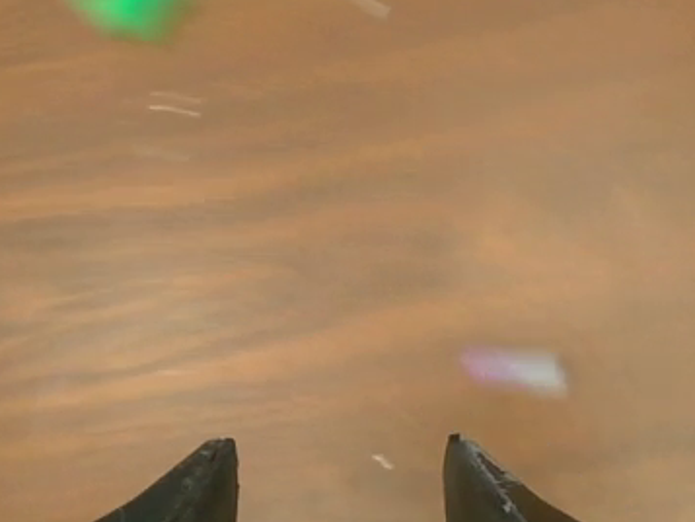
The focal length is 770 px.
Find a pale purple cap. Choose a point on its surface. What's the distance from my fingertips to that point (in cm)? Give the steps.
Where the fingertips would meet: pixel (337, 457), depth ~ 14.9 cm
Pale purple cap: pixel (514, 369), depth ~ 31.2 cm
Forward = object depth - fingertip depth = 31.2 - 14.9 = 16.3 cm
Right of the fingertips ~ 7.1 cm
Down from the fingertips ~ -1.6 cm
Straight-line distance = sqrt(forward**2 + right**2 + down**2) = sqrt(16.3**2 + 7.1**2 + (-1.6)**2) = 17.9 cm
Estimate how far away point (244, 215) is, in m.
0.33
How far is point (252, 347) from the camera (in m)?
0.34
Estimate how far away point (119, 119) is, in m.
0.34
